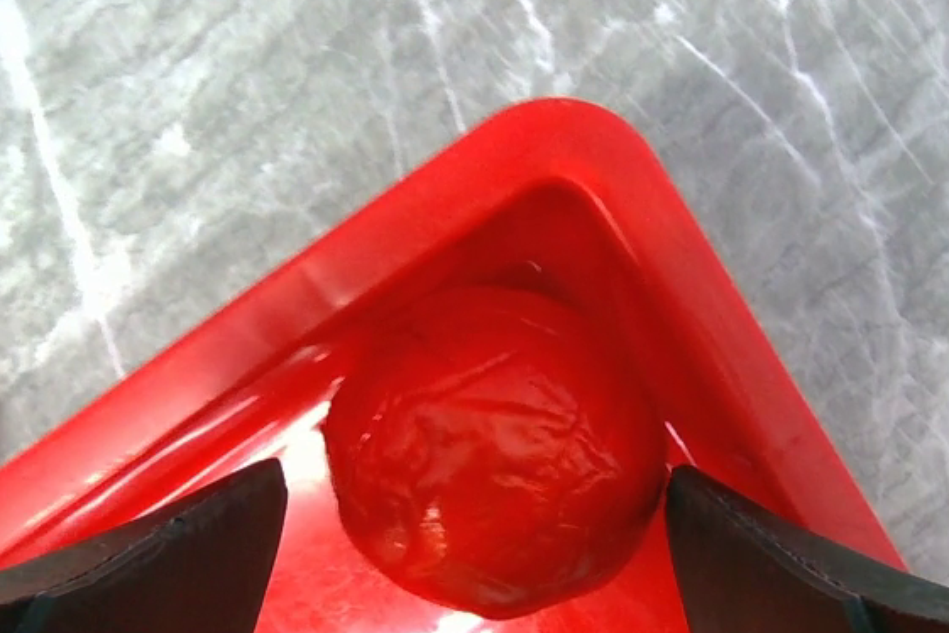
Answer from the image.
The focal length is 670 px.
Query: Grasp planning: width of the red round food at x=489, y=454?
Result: 6.7 centimeters
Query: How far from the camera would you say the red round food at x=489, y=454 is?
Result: 11.9 centimeters
